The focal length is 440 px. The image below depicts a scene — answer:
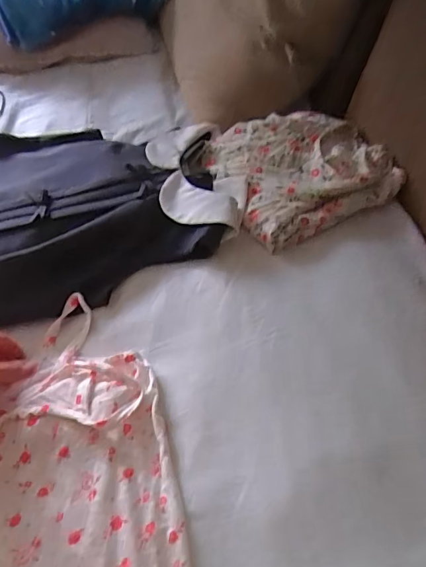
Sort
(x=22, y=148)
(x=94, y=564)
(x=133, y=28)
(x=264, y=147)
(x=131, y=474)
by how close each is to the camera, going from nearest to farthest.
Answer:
1. (x=94, y=564)
2. (x=131, y=474)
3. (x=264, y=147)
4. (x=22, y=148)
5. (x=133, y=28)

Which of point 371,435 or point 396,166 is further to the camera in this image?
point 396,166

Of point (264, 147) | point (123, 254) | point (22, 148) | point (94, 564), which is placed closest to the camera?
point (94, 564)

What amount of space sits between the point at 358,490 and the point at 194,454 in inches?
6.31

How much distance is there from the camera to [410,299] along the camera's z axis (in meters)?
0.52

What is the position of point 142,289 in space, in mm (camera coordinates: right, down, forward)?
(-93, 7, 573)

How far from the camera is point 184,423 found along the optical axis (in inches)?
17.98

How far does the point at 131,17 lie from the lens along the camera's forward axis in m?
0.92

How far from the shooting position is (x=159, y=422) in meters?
0.45

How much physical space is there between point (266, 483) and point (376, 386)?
154mm

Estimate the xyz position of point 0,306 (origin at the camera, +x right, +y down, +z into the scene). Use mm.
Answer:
(-269, 30, 552)

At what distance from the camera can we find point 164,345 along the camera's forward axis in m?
0.52

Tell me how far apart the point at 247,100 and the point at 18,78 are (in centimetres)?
48.0

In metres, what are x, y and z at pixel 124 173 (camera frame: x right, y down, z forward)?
(-0.133, -0.165, 0.653)

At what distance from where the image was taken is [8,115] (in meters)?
0.86

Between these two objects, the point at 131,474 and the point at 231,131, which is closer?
the point at 131,474

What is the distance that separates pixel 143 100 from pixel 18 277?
1.552ft

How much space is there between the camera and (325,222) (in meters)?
0.60

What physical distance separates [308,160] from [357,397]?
1.164ft

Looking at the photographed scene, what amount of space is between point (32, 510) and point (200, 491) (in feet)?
0.53

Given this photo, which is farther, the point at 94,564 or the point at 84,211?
the point at 84,211

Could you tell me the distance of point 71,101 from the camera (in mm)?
872

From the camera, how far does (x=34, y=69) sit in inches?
36.75
